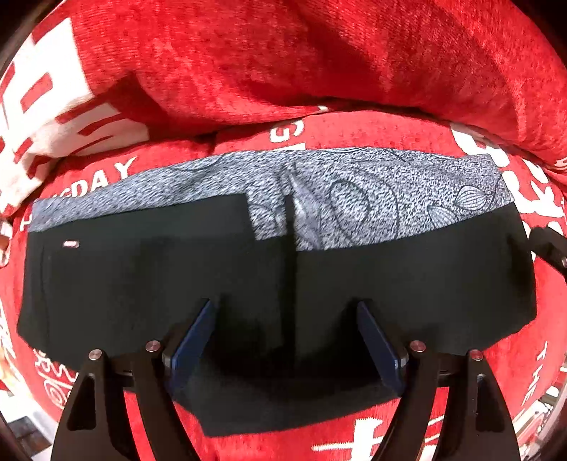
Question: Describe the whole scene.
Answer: A black garment with a grey patterned band lies partly folded on red fabric printed with white markings. More rumpled red cloth is bunched up behind it. Dark gripper fingers with blue pads reach in from the bottom of the view, and another dark piece shows at the right edge.

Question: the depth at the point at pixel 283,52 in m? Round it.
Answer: ~0.12 meters.

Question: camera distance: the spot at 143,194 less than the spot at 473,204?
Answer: No.

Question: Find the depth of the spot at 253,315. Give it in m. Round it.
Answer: ~0.12 meters.

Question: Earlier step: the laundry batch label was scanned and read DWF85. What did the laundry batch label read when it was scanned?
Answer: DWF85

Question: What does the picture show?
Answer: It shows dark gripper fingers with blue pads over a black piece of clothing with a grey patterned band, lying on red and white printed fabric.

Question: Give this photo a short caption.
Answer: Black garment on red fabric

